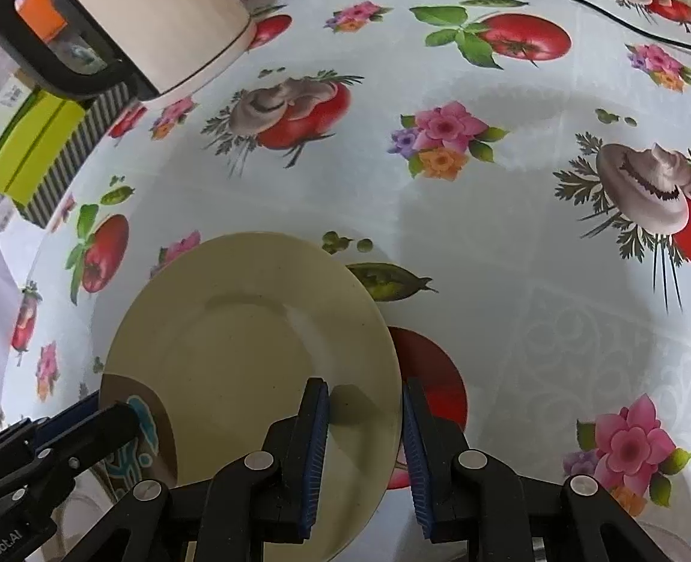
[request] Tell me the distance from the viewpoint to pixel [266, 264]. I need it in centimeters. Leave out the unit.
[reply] 15
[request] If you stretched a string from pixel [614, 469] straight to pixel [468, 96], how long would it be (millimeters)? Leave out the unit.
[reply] 200
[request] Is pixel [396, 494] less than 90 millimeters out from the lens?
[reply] No.
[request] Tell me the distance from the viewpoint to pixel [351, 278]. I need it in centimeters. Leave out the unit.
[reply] 13
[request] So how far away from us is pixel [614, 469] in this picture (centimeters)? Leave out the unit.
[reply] 10
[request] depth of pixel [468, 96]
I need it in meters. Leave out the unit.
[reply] 0.18
